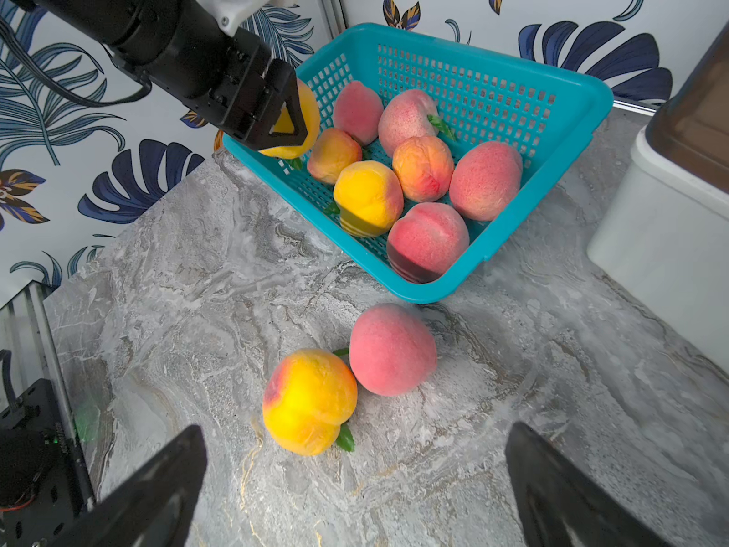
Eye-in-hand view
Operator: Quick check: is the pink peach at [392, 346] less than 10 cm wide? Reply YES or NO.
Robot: YES
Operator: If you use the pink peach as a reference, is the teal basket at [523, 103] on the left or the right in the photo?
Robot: right
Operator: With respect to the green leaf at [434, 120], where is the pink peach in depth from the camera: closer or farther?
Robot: closer
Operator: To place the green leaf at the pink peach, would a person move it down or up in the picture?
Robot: down
